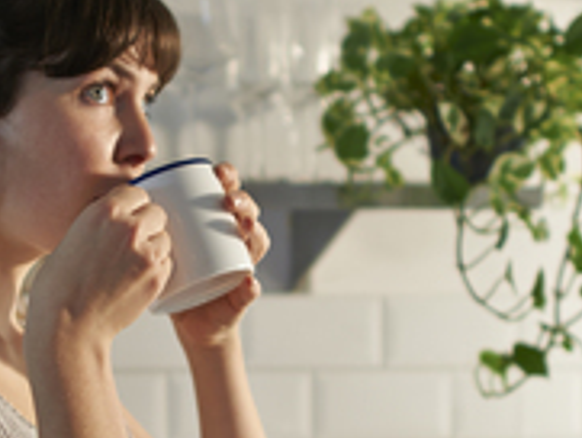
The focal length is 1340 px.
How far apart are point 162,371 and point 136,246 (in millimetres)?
1065

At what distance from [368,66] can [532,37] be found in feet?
0.67

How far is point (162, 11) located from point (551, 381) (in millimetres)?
1237

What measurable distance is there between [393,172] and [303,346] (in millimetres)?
370

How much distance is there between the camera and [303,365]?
76.7 inches

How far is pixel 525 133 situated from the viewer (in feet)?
5.34

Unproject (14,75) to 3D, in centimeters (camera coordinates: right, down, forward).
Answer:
(-19, -10, 91)

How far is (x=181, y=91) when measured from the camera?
5.83 feet

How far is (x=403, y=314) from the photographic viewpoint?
6.52 ft

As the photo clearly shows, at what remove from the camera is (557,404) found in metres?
2.04

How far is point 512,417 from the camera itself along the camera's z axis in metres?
2.02

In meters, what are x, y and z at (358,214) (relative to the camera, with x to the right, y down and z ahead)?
(0.10, -0.01, 1.99)

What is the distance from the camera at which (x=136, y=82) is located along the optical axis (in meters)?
0.95

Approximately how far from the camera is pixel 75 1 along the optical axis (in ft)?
2.99

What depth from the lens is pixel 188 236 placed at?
892 millimetres

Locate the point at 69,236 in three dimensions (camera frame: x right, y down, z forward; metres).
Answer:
(-0.14, 0.01, 0.85)
